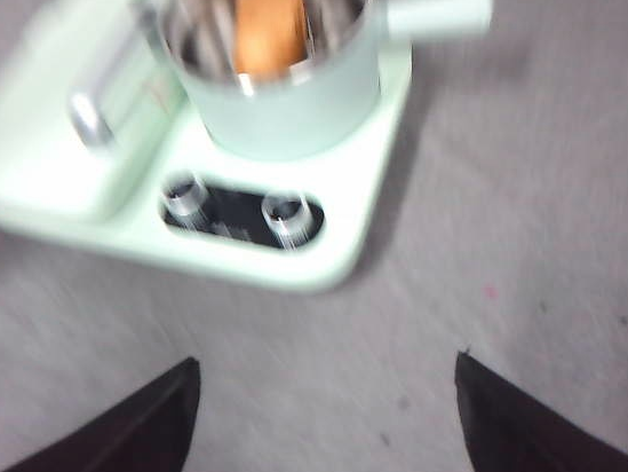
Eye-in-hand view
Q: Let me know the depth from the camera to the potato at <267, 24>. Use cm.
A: 36.7 cm
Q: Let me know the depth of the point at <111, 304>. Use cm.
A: 44.0 cm
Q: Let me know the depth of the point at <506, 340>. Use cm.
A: 36.4 cm
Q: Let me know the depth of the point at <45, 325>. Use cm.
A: 44.2 cm
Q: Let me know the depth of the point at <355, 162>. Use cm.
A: 40.0 cm
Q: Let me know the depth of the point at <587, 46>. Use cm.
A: 49.2 cm
